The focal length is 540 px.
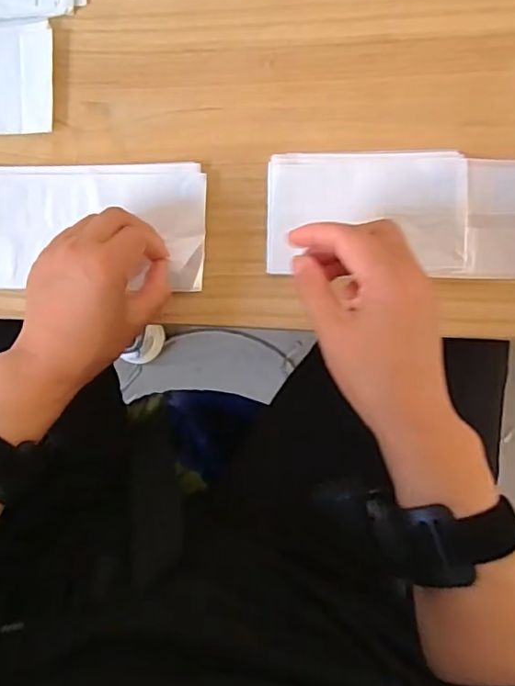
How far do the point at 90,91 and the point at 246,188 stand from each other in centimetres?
13.9

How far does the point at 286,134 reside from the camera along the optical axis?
38.5 cm

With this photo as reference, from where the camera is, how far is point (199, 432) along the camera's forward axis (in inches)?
19.05

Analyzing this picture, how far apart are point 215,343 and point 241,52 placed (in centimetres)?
58.8

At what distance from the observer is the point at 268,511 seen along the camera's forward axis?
36.6 cm

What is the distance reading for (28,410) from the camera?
28.5 centimetres

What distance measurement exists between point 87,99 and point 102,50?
0.125 feet

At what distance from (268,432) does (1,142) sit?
0.31 metres

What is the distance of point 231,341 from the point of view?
0.92 metres

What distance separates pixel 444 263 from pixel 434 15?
0.564 ft

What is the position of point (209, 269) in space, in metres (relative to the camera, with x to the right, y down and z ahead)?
(-0.038, -0.056, 0.390)

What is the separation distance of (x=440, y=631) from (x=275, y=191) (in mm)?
269

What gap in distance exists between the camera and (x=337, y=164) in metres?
0.39

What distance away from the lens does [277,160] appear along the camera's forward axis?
381 mm

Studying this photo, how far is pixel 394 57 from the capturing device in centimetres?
38.4

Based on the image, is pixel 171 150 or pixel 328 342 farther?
pixel 171 150

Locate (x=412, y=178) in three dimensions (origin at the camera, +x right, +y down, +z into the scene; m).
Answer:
(0.102, -0.117, 0.391)

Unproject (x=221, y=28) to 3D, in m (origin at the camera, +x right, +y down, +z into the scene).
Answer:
(-0.027, -0.231, 0.371)

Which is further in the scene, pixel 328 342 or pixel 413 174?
pixel 413 174

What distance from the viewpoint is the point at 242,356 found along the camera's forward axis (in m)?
0.92
